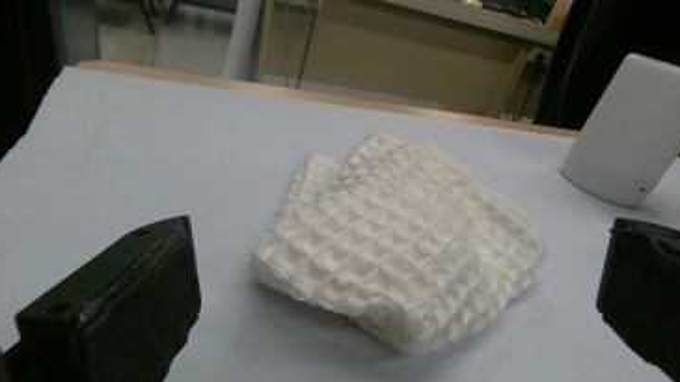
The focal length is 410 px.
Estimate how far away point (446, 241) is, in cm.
17.8
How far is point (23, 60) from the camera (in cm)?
100.5
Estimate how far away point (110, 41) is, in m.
2.464
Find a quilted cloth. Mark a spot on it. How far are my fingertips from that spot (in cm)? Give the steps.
Where the fingertips would meet: at (391, 230), depth ~ 11.2 cm
Quilted cloth: at (397, 246), depth ~ 16.7 cm
Ahead = object depth - fingertip depth = 16.7 - 11.2 = 5.5 cm
Right of the fingertips ~ 0.8 cm
Down from the fingertips ~ 0.8 cm
Distance = sqrt(ahead**2 + right**2 + down**2) = sqrt(5.5**2 + 0.8**2 + 0.8**2) = 5.6 cm
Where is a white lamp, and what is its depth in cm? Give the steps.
Pixel: (658, 101)
Edges: (598, 101), (679, 151)
Size in the image = sqrt((679 - 598)**2 + (151 - 101)**2) = 95 px
Physical size ~ 8.1 cm
Distance = focal length * physical size / size in the image = 410 * 8.1 / 95 = 35.0 cm
